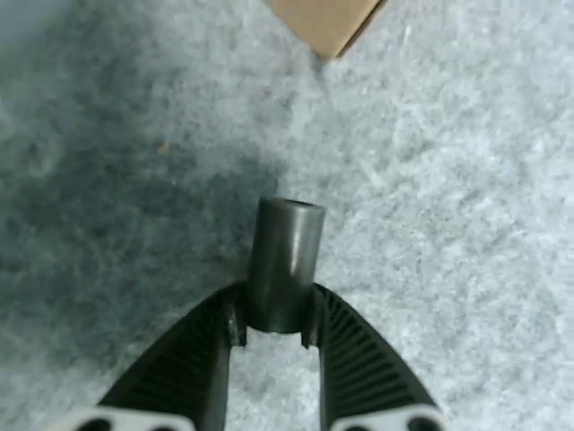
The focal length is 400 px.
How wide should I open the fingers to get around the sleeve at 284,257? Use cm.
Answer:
approx. 1.8 centimeters
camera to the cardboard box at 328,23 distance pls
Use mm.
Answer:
approx. 131 millimeters
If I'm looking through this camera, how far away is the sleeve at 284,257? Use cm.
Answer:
approx. 11.1 centimeters
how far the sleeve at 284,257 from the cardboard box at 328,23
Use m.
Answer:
approx. 0.077 meters
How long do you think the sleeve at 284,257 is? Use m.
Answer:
approx. 0.037 meters
